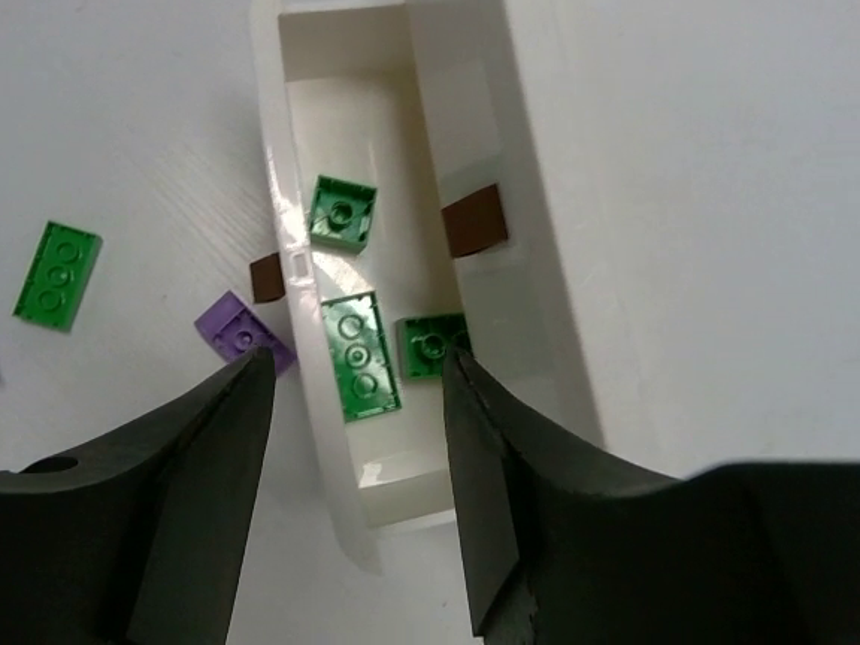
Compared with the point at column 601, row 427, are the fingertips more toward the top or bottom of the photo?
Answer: top
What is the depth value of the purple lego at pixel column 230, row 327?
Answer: ~14.6 inches
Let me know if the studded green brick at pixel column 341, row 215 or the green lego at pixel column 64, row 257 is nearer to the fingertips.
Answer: the studded green brick
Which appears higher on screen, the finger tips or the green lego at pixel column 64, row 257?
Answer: the green lego at pixel column 64, row 257
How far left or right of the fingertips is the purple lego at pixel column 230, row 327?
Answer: left: 3.6 inches
